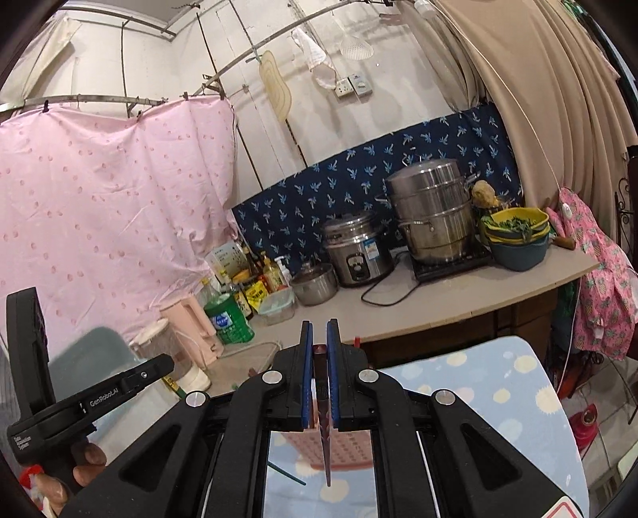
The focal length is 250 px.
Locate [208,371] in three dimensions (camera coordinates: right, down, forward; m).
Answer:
(-0.363, 0.336, 0.691)

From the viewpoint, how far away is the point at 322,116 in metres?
1.079

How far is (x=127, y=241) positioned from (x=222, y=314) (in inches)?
17.28

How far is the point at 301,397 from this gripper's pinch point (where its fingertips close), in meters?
0.060

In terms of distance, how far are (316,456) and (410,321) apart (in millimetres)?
423

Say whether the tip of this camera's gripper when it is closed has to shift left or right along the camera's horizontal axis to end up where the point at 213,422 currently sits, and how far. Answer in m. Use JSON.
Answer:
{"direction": "left", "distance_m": 0.033}

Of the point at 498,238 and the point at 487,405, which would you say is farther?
the point at 498,238

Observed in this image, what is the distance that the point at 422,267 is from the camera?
791 mm

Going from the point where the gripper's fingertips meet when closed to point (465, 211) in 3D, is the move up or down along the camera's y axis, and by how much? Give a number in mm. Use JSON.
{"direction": "up", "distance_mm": 216}

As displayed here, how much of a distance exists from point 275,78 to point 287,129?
0.334m

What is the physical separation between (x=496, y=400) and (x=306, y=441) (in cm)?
33.8

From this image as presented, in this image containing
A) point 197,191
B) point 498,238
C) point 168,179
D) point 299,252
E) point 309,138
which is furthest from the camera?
point 299,252

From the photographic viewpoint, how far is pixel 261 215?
125.9 cm

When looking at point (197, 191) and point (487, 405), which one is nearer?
point (487, 405)

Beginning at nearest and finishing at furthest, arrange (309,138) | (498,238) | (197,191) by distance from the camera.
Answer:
(498,238) < (197,191) < (309,138)

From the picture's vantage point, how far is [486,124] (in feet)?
2.484

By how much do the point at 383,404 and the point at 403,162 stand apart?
1.091 metres

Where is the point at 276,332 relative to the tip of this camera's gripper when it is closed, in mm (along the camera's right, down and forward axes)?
(-161, 196, 731)

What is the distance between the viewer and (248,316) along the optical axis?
1058mm

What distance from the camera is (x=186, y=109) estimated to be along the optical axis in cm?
90.9

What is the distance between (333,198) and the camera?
44.00 inches

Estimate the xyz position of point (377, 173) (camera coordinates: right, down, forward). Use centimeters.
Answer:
(25.2, -41.7, 101.7)

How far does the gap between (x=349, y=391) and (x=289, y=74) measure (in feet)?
4.725

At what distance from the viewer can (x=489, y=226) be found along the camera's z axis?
0.610 metres

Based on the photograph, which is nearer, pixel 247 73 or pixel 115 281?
pixel 115 281

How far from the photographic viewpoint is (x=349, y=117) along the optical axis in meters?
1.050

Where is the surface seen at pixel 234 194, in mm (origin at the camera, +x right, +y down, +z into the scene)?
(-490, -418, 1310)
